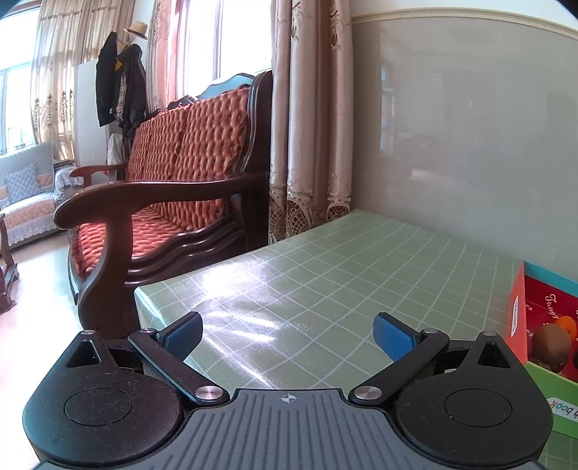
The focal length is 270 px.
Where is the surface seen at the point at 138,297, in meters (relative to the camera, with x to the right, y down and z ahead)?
(-0.190, 0.060, 0.300)

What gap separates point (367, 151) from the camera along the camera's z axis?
2.087 feet

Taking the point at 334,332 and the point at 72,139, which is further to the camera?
the point at 72,139

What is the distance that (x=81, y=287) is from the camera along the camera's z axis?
50.7 cm

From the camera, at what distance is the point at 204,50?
3.845ft

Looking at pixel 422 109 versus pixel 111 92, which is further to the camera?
pixel 111 92

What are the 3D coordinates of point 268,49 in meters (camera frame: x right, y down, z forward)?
(-0.081, -0.798, 0.859)

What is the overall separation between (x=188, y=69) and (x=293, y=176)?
1.363 meters

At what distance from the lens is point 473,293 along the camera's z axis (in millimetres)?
311

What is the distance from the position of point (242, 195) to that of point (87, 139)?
2.459 meters

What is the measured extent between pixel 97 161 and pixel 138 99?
3.343ft

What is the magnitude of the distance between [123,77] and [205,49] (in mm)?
833

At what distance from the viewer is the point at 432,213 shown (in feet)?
1.839

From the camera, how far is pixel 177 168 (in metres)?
1.027

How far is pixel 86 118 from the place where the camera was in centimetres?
189.2

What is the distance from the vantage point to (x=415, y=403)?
0.053 m

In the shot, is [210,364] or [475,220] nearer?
[210,364]

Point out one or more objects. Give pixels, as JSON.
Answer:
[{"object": "kiwi", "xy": [551, 344]}]
